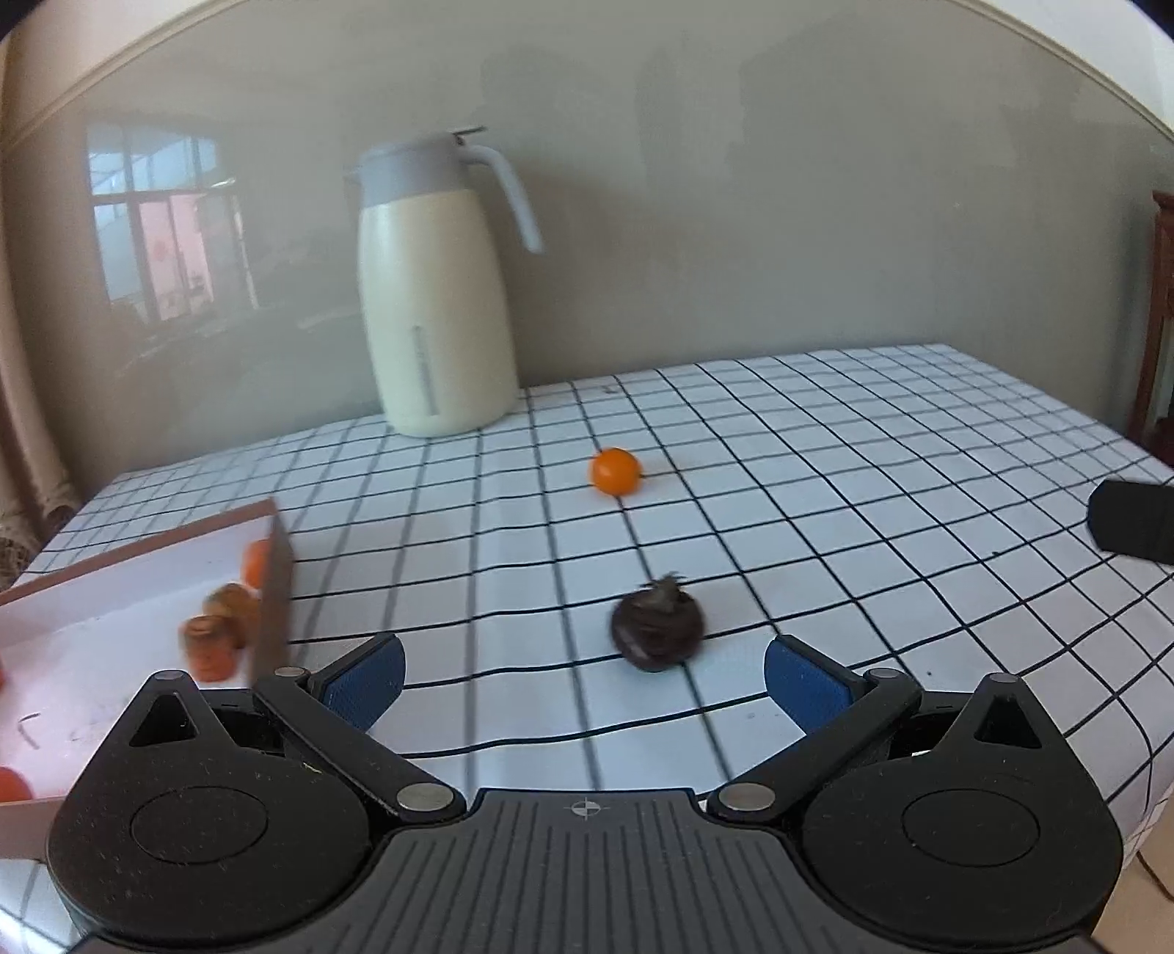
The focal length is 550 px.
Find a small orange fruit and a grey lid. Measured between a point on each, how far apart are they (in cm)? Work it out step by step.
Small orange fruit: at (615, 470), depth ~ 34.8 cm
Grey lid: at (414, 172), depth ~ 37.1 cm
Gap in the image plane ~ 29.6 cm
Depth gap = 37.1 - 34.8 = 2.3 cm
Straight-line distance = sqrt(gap in the image plane**2 + depth gap**2) = sqrt(29.6**2 + 2.3**2) = 29.7 cm
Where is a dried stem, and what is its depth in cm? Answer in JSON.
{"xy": [664, 594], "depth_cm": 23.1}
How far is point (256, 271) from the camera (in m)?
0.474
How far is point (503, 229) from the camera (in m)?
0.497
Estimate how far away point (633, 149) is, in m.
0.479
